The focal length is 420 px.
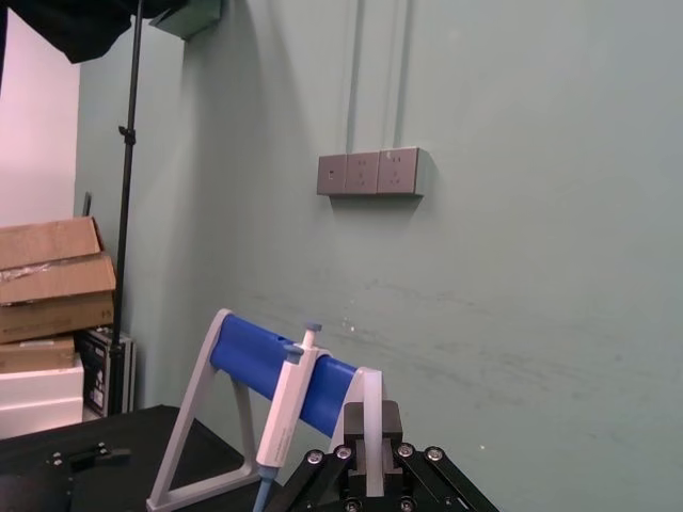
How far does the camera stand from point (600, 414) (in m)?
0.59

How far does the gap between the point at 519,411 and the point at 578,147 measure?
419 mm

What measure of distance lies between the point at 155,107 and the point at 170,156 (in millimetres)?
255

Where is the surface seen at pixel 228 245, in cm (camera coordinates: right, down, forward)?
(-34.4, -5.0, 124.0)

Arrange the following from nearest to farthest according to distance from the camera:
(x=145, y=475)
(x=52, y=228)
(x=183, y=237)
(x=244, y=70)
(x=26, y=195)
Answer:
(x=145, y=475)
(x=244, y=70)
(x=183, y=237)
(x=52, y=228)
(x=26, y=195)

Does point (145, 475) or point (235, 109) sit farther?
point (235, 109)

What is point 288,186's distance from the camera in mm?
1062

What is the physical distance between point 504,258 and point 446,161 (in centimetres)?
20.8

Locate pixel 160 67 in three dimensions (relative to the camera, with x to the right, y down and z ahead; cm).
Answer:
(-70.2, -74.1, 158.0)

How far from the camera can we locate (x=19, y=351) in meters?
1.49

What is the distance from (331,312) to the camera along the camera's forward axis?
95.6 centimetres

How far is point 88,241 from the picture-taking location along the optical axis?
1.66 meters

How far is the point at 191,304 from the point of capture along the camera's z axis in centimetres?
139.0

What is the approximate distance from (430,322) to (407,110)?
1.365 feet

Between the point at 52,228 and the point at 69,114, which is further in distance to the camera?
the point at 69,114

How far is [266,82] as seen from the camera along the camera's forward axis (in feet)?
3.73

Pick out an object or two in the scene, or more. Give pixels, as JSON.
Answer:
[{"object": "rod", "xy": [374, 427]}]

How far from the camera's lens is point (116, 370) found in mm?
1179
